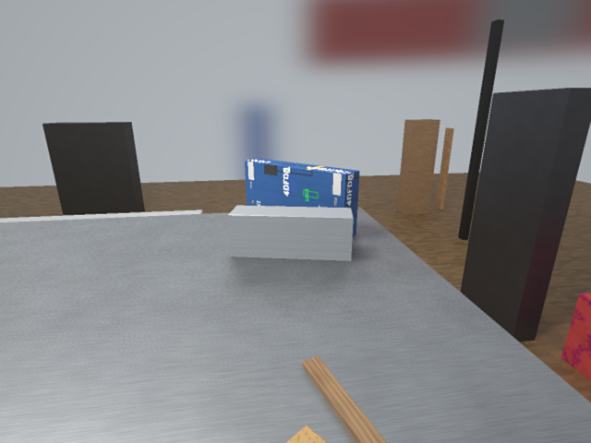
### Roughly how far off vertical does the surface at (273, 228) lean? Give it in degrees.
0 degrees

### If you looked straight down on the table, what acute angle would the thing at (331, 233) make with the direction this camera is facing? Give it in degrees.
84 degrees

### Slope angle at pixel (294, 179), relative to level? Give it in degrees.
90 degrees

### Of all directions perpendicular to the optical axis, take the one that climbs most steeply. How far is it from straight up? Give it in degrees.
18 degrees

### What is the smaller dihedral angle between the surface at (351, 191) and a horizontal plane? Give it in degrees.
90 degrees

